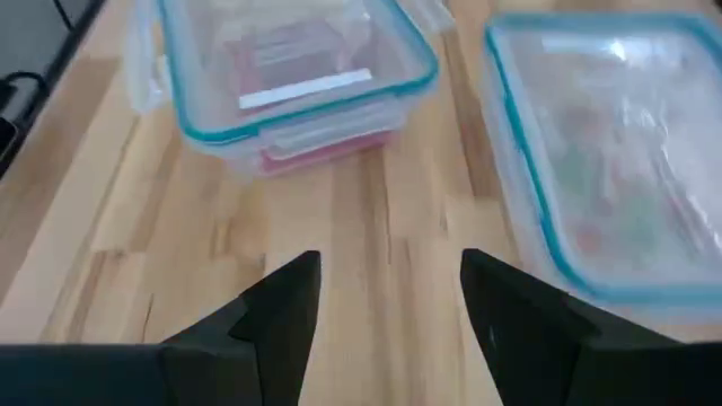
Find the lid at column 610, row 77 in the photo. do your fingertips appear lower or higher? Lower.
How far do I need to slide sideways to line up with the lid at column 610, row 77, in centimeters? 19.4 cm right.
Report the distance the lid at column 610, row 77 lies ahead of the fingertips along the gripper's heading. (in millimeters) 216 mm.
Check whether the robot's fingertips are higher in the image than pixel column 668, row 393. Yes.
